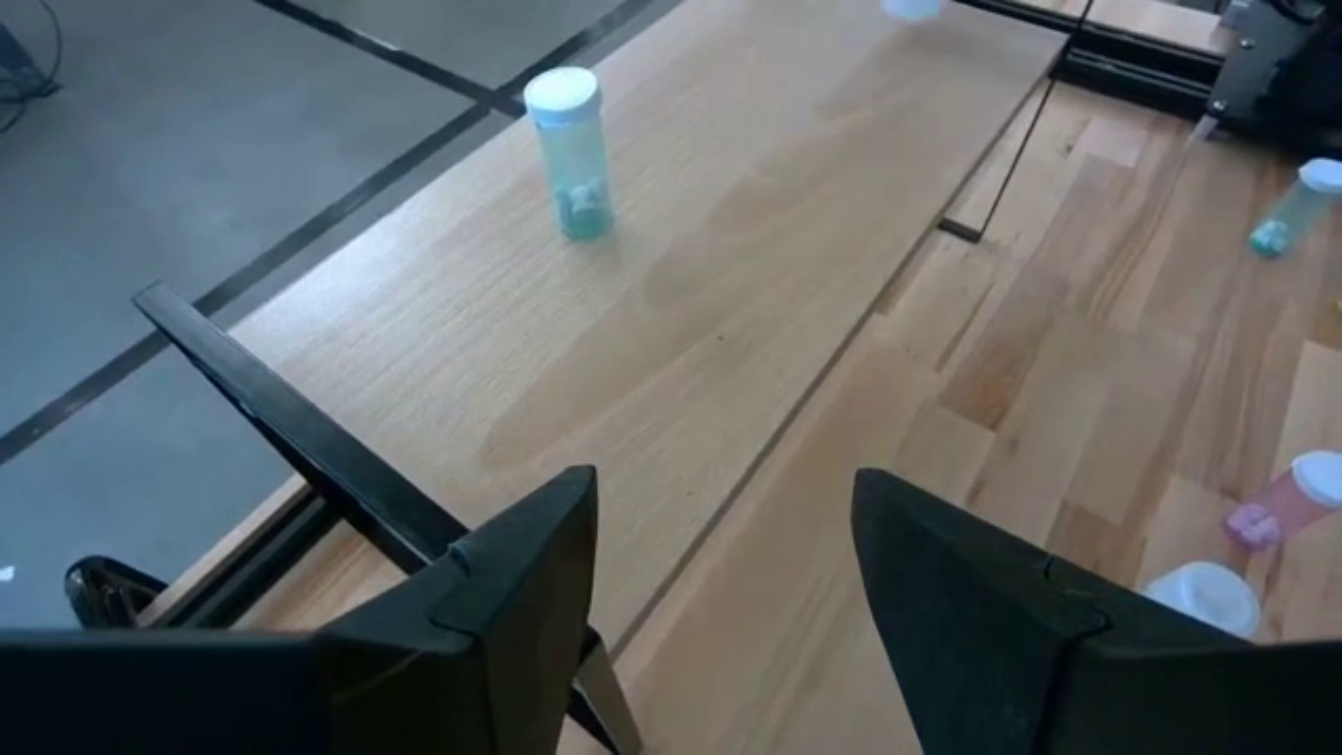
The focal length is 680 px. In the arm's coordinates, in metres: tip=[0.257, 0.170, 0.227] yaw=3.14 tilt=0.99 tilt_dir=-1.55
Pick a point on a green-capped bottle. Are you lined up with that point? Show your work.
Green-capped bottle: at (569, 152)
Going straight down, the gripper lands at: (726, 662)
Error right in the picture ≈ -0.050 m
Error up in the picture ≈ 0.169 m
Picture right, in the arm's axes = (cos(yaw), sin(yaw)) = (cos(3.14), sin(3.14)) = (-1.000, 0.002)
Picture up, in the arm's axes = (-sin(yaw), cos(yaw)) = (-0.002, -1.000)
Move = error right × picture right + error up × picture up = -0.050 × (-1.000, 0.002) + 0.169 × (-0.002, -1.000) = (0.050, -0.169) m
Goal = tip + move = (0.257, 0.170) + (0.050, -0.169) = (0.307, 0.001) m
Length of the move = √(0.050² + (-0.169)²) = 0.176 m
Lined up (within 0.02 m)? 0.176 ≥ 0.02, so no
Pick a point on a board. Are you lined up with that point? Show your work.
Board: at (693, 296)
Going straight down, the gripper lands at: (726, 662)
Error right in the picture ≈ -0.006 m
Error up in the picture ≈ 0.134 m
Picture right, in the arm's axes = (cos(yaw), sin(yaw)) = (cos(3.14), sin(3.14)) = (-1.000, 0.002)
Picture up, in the arm's axes = (-sin(yaw), cos(yaw)) = (-0.002, -1.000)
Move = error right × picture right + error up × picture up = -0.006 × (-1.000, 0.002) + 0.134 × (-0.002, -1.000) = (0.006, -0.134) m
Goal = tip + move = (0.257, 0.170) + (0.006, -0.134) = (0.263, 0.036) m
Length of the move = √(0.006² + (-0.134)²) = 0.134 m
Lined up (within 0.02 m)? 0.134 ≥ 0.02, so no
